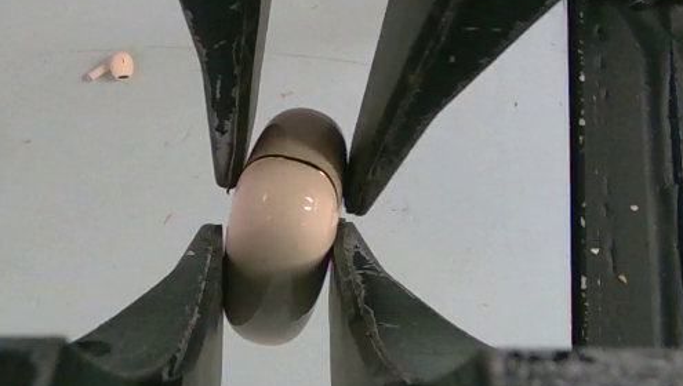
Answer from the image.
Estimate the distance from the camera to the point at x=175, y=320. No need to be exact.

Approx. 9 centimeters.

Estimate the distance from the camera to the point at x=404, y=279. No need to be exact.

Approx. 35 centimeters.

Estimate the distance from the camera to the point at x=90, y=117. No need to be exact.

Approx. 37 centimeters.

